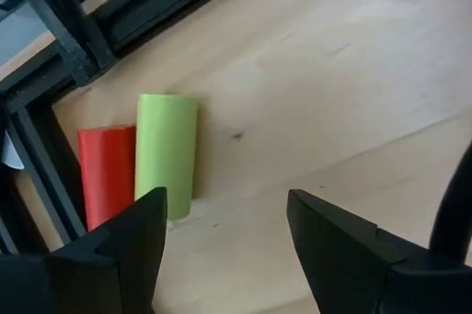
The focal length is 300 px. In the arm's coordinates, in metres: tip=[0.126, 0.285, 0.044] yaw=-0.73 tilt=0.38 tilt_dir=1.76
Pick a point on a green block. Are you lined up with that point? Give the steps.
Green block: at (165, 153)
Spot straight below the gripper: (242, 176)
Gap right in the picture ≈ -0.033 m
Gap up in the picture ≈ 0.014 m
Picture right, in the arm's axes = (cos(yaw), sin(yaw)) = (cos(-0.73), sin(-0.73)) = (0.745, -0.667)
Picture up, in the arm's axes = (-sin(yaw), cos(yaw)) = (0.667, 0.745)
Move = gap right * picture right + gap up * picture up = -0.033 * (0.745, -0.667) + 0.014 * (0.667, 0.745) = (-0.015, 0.032) m
Goal = tip + move = (0.126, 0.285) + (-0.015, 0.032) = (0.111, 0.317) m
Length of the move = sqrt((-0.015)^2 + 0.032^2) = 0.035 m
Lined up (within 0.02 m)? 0.035 >= 0.02, so no
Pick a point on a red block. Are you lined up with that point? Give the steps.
Red block: at (106, 172)
Spot straight below the gripper: (242, 176)
Gap right in the picture ≈ -0.064 m
Gap up in the picture ≈ 0.004 m
Picture right, in the arm's axes = (cos(yaw), sin(yaw)) = (cos(-0.73), sin(-0.73)) = (0.745, -0.667)
Picture up, in the arm's axes = (-sin(yaw), cos(yaw)) = (0.667, 0.745)
Move = gap right * picture right + gap up * picture up = -0.064 * (0.745, -0.667) + 0.004 * (0.667, 0.745) = (-0.045, 0.046) m
Goal = tip + move = (0.126, 0.285) + (-0.045, 0.046) = (0.081, 0.331) m
Length of the move = sqrt((-0.045)^2 + 0.046^2) = 0.064 m
Lined up (within 0.02 m)? 0.064 >= 0.02, so no
